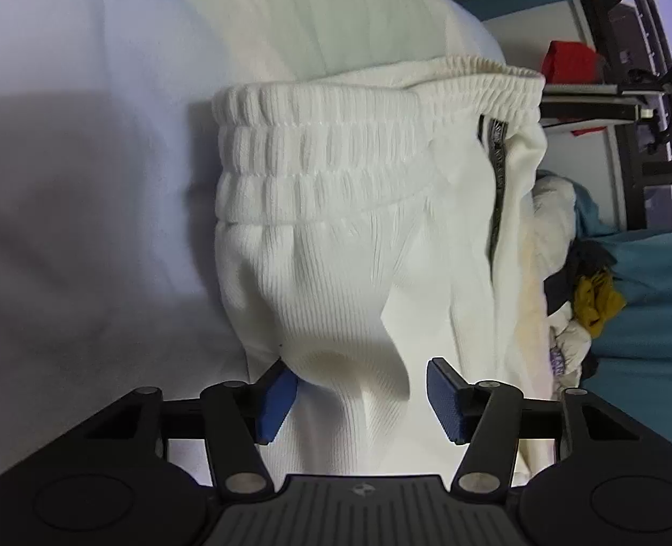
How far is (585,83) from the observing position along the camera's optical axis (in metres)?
1.15

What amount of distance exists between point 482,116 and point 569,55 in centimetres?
128.3

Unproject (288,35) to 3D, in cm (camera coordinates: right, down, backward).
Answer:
(-3.0, -14.0, -20.7)

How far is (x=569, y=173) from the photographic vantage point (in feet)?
4.91

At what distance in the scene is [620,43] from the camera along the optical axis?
1.26 meters

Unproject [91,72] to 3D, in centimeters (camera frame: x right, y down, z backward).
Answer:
(-9.4, -7.5, -11.7)

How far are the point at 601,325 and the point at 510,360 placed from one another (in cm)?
109.1

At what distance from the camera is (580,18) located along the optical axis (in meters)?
1.20

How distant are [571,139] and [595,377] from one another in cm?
122.0

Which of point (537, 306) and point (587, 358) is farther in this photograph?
point (587, 358)

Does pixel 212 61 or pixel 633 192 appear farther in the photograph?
pixel 633 192

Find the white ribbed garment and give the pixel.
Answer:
(360, 241)

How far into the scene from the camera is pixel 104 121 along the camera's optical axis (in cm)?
12.4

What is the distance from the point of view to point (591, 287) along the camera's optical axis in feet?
4.13

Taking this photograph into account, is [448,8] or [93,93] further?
[448,8]

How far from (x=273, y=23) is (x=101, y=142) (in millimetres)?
129

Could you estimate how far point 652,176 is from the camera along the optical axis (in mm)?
1378

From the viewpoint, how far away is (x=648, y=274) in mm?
1356
